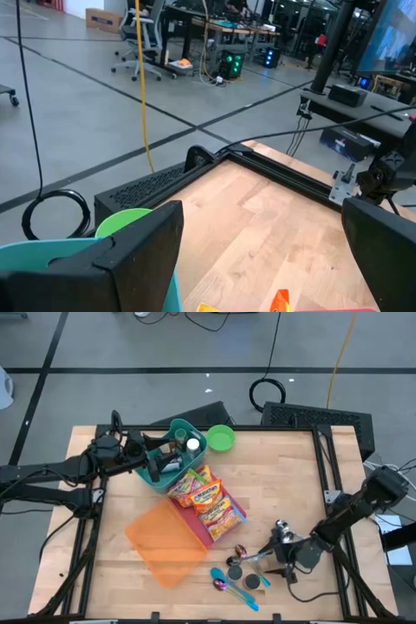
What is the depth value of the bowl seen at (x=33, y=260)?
around 0.29 m
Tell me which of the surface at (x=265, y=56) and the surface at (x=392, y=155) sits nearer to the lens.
the surface at (x=392, y=155)
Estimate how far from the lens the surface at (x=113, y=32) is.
around 5.86 m
